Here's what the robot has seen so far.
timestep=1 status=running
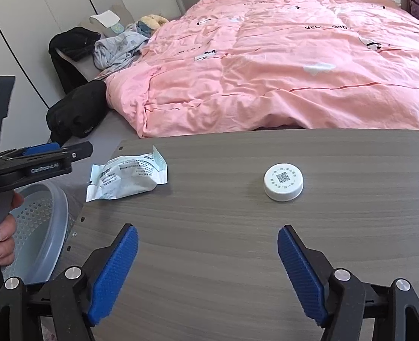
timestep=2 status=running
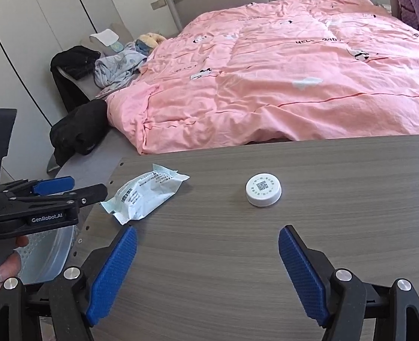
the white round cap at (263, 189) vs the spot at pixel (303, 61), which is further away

the spot at pixel (303, 61)

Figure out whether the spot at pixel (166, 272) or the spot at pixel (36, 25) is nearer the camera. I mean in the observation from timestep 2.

the spot at pixel (166, 272)

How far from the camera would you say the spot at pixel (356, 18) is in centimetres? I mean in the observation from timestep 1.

around 72.7 centimeters

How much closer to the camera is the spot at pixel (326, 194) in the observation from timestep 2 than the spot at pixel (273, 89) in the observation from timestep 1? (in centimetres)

26.0 centimeters

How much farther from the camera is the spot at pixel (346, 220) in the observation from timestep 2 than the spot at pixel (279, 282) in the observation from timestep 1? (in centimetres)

3.2 centimeters

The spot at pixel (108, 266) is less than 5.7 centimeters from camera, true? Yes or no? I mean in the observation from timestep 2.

no

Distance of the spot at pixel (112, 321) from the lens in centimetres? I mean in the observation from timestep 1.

around 17.6 centimeters

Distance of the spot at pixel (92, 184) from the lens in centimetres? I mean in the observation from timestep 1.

around 26.5 centimeters

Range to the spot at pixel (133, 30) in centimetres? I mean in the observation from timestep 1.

around 140.3 centimeters

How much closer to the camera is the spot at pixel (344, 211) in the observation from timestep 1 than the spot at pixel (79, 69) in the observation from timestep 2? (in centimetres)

114.8 centimeters

